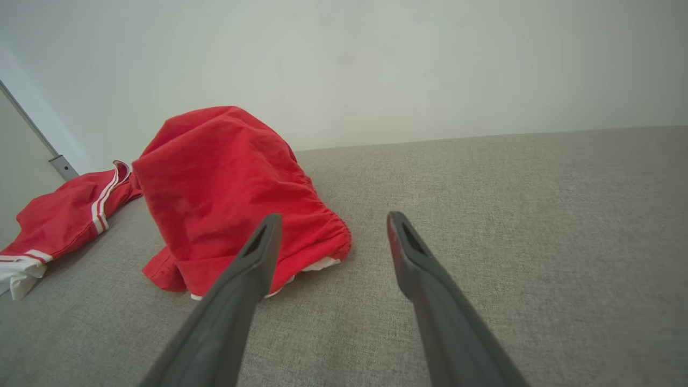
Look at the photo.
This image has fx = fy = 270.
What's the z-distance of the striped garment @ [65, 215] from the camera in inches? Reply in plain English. In camera coordinates, the striped garment @ [65, 215] has a depth of 12.4 inches.
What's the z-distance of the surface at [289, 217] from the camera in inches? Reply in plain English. In camera coordinates, the surface at [289, 217] has a depth of 7.1 inches.
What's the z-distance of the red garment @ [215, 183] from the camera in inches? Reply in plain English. In camera coordinates, the red garment @ [215, 183] has a depth of 7.3 inches.
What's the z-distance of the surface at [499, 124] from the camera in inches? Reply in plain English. In camera coordinates, the surface at [499, 124] has a depth of 19.1 inches.
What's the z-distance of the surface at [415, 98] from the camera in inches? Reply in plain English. In camera coordinates, the surface at [415, 98] has a depth of 19.7 inches.
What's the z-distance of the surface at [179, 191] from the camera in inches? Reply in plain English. In camera coordinates, the surface at [179, 191] has a depth of 7.3 inches.
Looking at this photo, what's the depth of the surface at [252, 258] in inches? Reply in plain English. The image puts the surface at [252, 258] at a depth of 3.3 inches.
